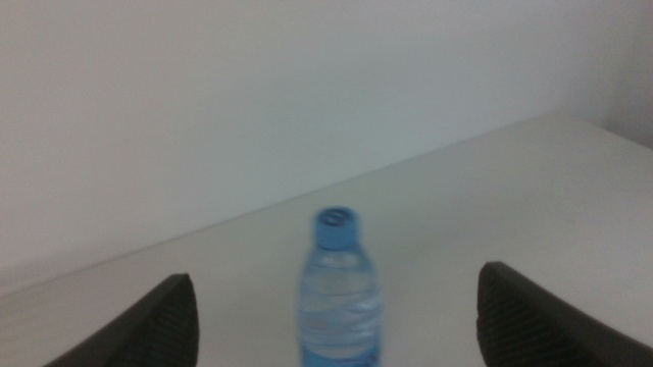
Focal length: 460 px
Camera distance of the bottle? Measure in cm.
32.4 centimeters
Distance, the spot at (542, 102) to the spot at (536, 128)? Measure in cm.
4.8 centimeters
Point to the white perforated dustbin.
White perforated dustbin not found
